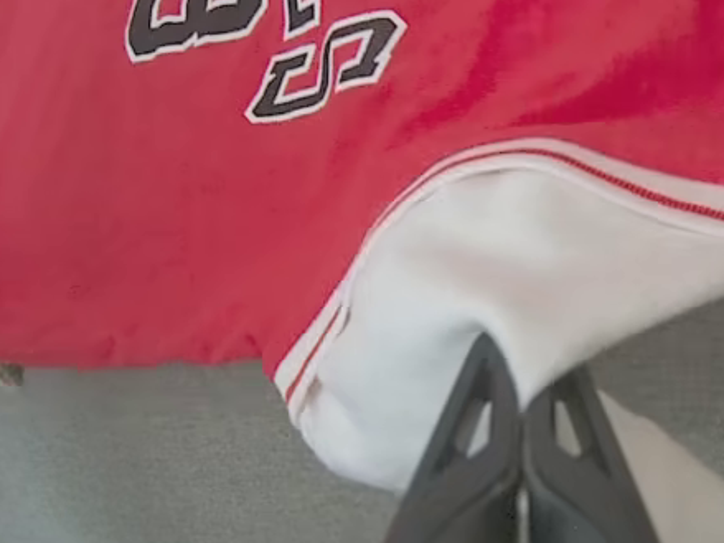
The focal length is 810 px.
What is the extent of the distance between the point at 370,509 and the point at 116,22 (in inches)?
8.66

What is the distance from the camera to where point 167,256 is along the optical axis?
30.8cm

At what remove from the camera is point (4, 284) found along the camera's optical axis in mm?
380

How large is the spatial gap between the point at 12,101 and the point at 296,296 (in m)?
0.211

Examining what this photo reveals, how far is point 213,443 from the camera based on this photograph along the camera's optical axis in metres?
0.296

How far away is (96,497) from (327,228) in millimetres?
171

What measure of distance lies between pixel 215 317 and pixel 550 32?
147mm

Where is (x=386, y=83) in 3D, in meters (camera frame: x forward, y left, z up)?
(0.232, -0.007, 0.053)

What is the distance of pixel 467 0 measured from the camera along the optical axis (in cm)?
21.6

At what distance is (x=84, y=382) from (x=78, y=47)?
0.450ft

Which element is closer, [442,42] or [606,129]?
[606,129]

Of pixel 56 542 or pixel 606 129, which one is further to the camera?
pixel 56 542

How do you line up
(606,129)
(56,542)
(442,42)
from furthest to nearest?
(56,542) → (442,42) → (606,129)

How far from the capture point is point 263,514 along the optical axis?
28.7 cm

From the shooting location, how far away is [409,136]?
22.6 centimetres

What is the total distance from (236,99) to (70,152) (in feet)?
0.343

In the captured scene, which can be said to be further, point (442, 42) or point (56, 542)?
point (56, 542)

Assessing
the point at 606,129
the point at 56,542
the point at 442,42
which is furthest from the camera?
the point at 56,542

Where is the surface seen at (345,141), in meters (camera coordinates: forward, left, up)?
(0.243, 0.004, 0.038)

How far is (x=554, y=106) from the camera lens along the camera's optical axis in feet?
0.615

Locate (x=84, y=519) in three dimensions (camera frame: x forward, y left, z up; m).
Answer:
(0.357, 0.108, -0.099)

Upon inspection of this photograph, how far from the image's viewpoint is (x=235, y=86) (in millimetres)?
288

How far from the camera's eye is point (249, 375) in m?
0.279
